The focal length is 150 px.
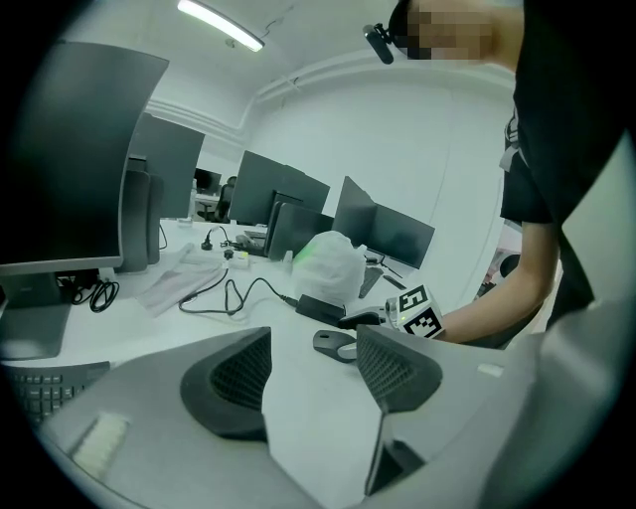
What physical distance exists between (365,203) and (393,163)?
0.839 meters

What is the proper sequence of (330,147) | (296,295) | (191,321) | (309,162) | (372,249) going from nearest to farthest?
(191,321), (296,295), (372,249), (330,147), (309,162)

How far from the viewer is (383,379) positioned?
0.077 meters

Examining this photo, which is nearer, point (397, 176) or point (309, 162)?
point (397, 176)

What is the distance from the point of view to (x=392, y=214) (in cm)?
104.9

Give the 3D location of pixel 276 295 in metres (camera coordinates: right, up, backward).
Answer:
(-0.118, -0.122, -0.418)

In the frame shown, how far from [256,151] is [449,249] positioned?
10.883ft

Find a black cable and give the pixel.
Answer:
(234, 295)

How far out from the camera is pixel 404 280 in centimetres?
105.0

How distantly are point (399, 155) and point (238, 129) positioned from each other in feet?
8.749

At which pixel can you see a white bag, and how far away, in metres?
[327, 265], 0.435 metres

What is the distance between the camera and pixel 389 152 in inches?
48.20

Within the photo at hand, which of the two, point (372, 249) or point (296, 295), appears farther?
point (372, 249)

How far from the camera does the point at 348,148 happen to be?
1462 millimetres

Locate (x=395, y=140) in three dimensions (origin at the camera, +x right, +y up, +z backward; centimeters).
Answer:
(76.5, 111.8, -117.8)

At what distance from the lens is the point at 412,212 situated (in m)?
1.152

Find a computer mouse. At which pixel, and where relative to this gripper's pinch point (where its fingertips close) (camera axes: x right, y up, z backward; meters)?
(336, 344), offset (0.030, -0.131, -0.166)

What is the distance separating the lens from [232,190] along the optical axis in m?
2.072

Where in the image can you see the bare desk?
[297, 437]

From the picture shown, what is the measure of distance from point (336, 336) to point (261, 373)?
0.765ft

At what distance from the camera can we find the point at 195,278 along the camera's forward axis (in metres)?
0.331
